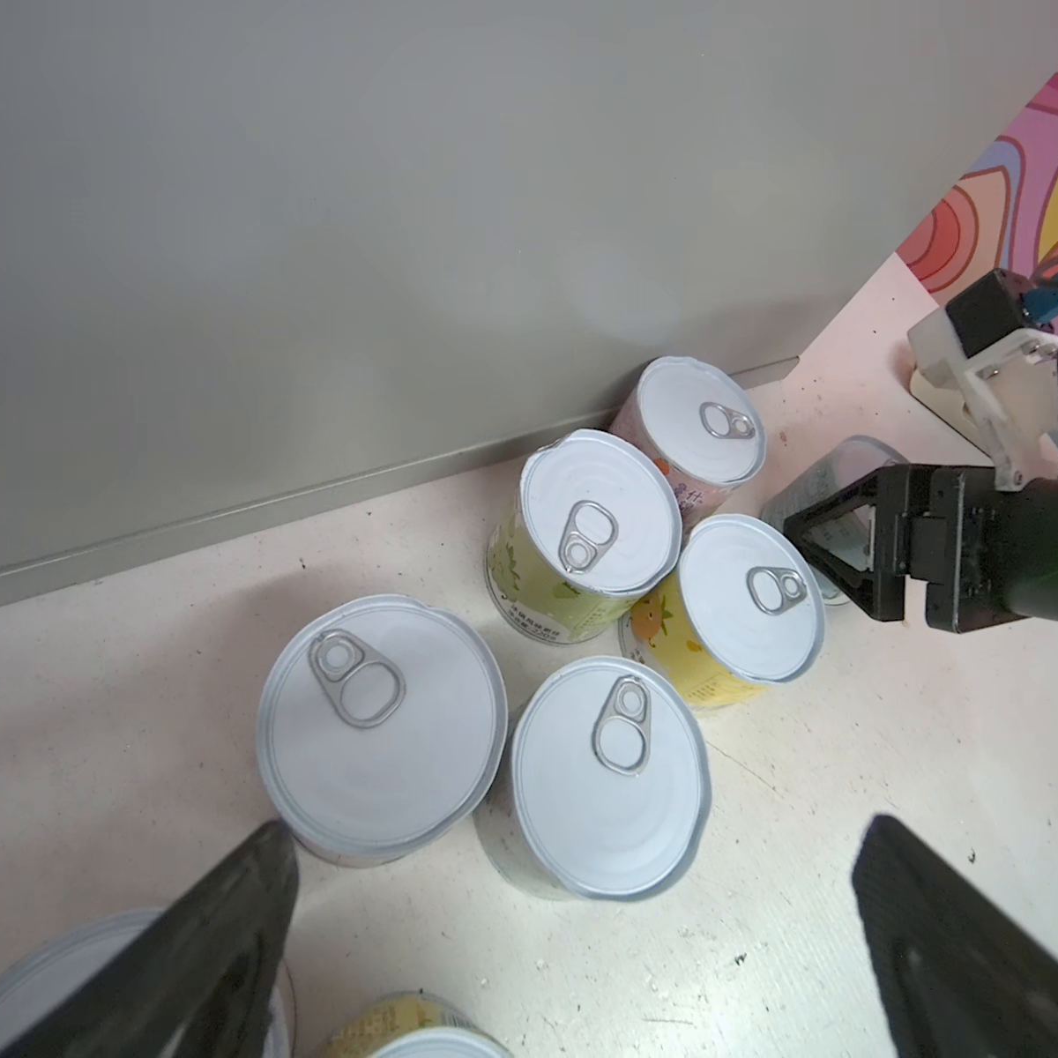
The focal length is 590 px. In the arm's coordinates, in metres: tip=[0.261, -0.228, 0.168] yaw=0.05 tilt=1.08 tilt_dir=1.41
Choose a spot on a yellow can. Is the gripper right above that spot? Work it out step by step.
Yellow can: pixel (726, 626)
Spot straight below the gripper: (414, 900)
Offset right in the image ≈ 0.106 m
Offset up in the image ≈ 0.091 m
Image right, in the arm's axes = (cos(yaw), sin(yaw)) = (cos(0.05), sin(0.05)) = (0.999, 0.050)
Image up, in the arm's axes = (-sin(yaw), cos(yaw)) = (-0.050, 0.999)
Move = offset right × image right + offset up × image up = 0.106 × (0.999, 0.050) + 0.091 × (-0.050, 0.999) = (0.101, 0.096) m
Goal = tip + move = (0.261, -0.228) + (0.101, 0.096) = (0.362, -0.132) m
Length of the move = √(0.101² + 0.096²) = 0.139 m
Lined up (within 0.02 m)? 0.139 ≥ 0.02, so no
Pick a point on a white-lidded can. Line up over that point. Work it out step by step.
White-lidded can: pixel (685, 416)
Spot straight below the gripper: (414, 900)
Offset right in the image ≈ 0.097 m
Offset up in the image ≈ 0.193 m
Image right, in the arm's axes = (cos(yaw), sin(yaw)) = (cos(0.05), sin(0.05)) = (0.999, 0.050)
Image up, in the arm's axes = (-sin(yaw), cos(yaw)) = (-0.050, 0.999)
Move = offset right × image right + offset up × image up = 0.097 × (0.999, 0.050) + 0.193 × (-0.050, 0.999) = (0.087, 0.198) m
Goal = tip + move = (0.261, -0.228) + (0.087, 0.198) = (0.348, -0.030) m
Length of the move = √(0.087² + 0.198²) = 0.216 m
Lined up before the move (within 0.02 m)? 0.216 ≥ 0.02, so no
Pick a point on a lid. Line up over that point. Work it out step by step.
Lid: pixel (385, 721)
Spot straight below the gripper: (414, 900)
Offset right in the image ≈ -0.025 m
Offset up in the image ≈ 0.043 m
Image right, in the arm's axes = (cos(yaw), sin(yaw)) = (cos(0.05), sin(0.05)) = (0.999, 0.050)
Image up, in the arm's axes = (-sin(yaw), cos(yaw)) = (-0.050, 0.999)
Move = offset right × image right + offset up × image up = -0.025 × (0.999, 0.050) + 0.043 × (-0.050, 0.999) = (-0.027, 0.042) m
Goal = tip + move = (0.261, -0.228) + (-0.027, 0.042) = (0.234, -0.186) m
Length of the move = √((-0.027)² + 0.042²) = 0.050 m
Lined up before the move (within 0.02 m)? 0.050 ≥ 0.02, so no
